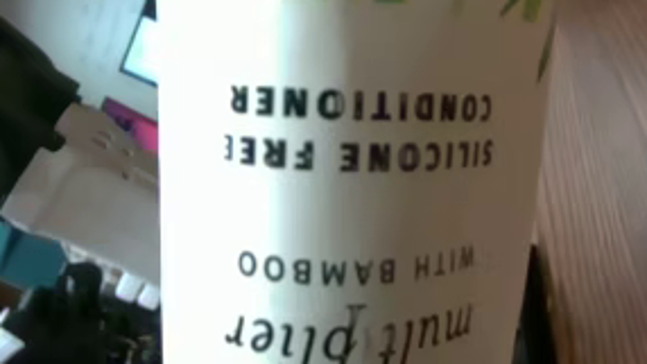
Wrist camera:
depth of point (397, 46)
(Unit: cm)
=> 6.4 centimetres.
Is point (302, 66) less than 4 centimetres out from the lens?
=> No.
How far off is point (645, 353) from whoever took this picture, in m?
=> 0.431 metres.
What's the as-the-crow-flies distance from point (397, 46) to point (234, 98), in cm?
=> 1.5 centimetres.
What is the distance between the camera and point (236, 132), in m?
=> 0.066 metres.
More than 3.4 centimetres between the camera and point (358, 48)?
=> Yes.
